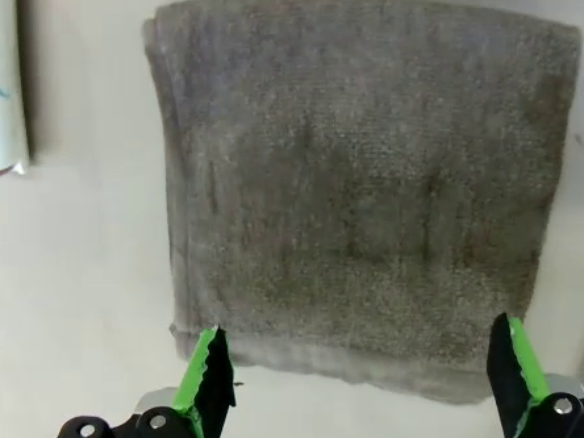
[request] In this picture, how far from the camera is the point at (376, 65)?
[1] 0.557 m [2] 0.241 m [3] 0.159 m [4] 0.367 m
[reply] 3
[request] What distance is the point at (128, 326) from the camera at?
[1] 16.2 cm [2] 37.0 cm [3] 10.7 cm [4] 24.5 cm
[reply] 4
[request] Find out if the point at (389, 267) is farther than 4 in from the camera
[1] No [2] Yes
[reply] 2
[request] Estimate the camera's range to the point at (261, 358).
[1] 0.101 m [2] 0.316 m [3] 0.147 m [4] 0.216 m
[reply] 4
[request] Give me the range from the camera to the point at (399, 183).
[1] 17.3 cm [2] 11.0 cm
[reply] 1
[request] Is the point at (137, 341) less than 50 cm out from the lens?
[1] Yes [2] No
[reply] 1
